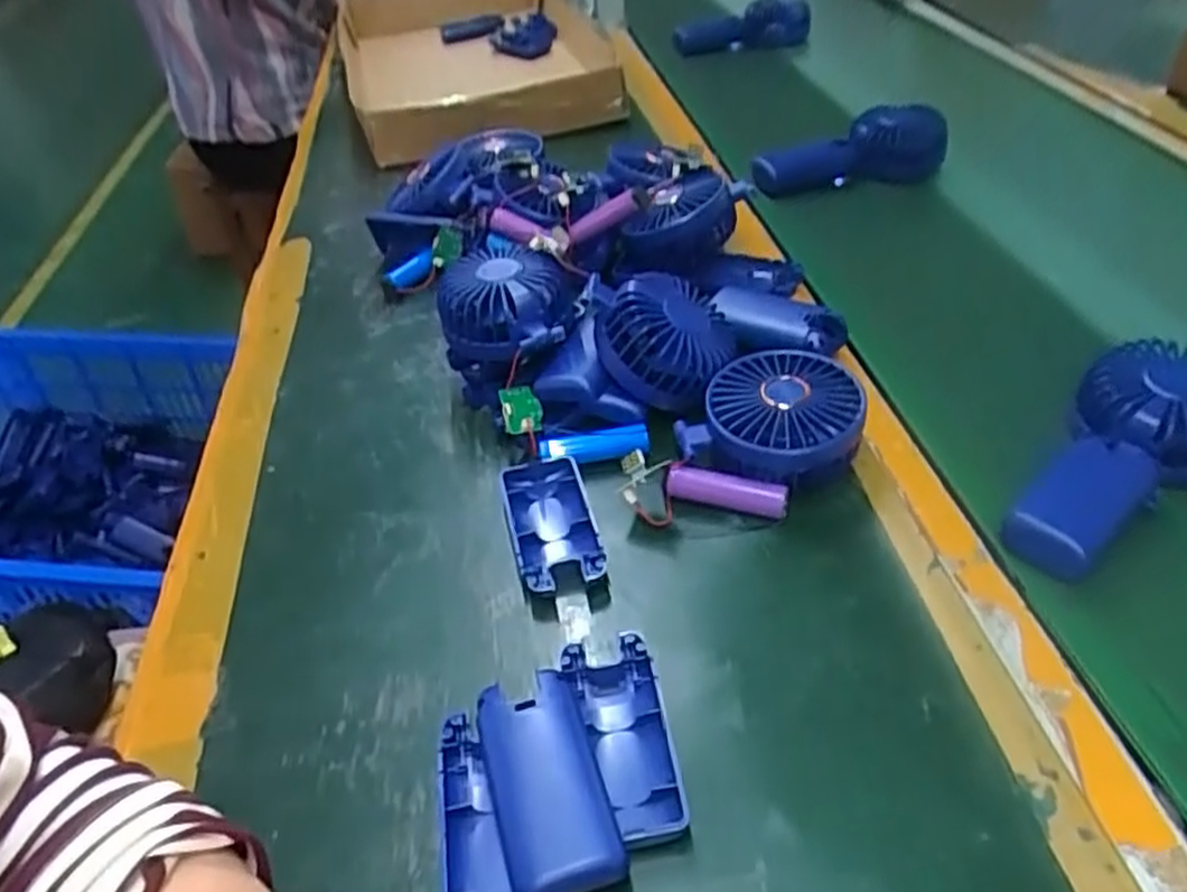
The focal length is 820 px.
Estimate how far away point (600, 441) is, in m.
0.477
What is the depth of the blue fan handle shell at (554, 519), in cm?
44.5
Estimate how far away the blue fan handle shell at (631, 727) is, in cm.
35.6
